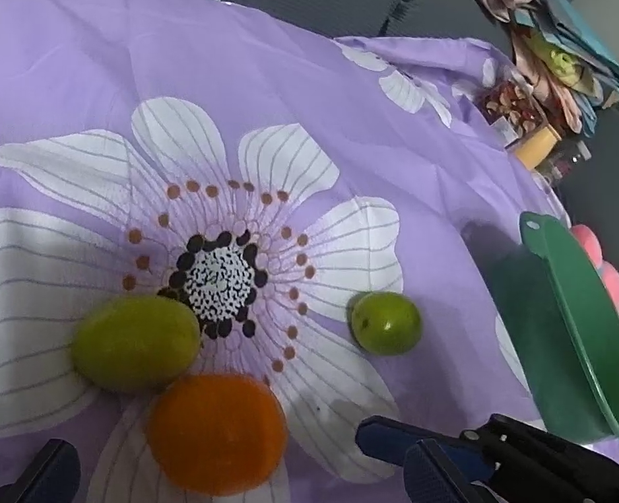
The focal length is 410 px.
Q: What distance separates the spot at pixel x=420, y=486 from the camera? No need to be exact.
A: About 4 in
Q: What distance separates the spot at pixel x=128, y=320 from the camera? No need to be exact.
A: About 5 in
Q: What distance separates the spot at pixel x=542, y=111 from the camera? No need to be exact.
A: About 24 in
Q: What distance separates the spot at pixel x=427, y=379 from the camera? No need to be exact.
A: About 9 in
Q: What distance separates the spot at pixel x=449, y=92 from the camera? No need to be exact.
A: About 26 in
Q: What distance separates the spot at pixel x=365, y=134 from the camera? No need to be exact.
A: About 14 in
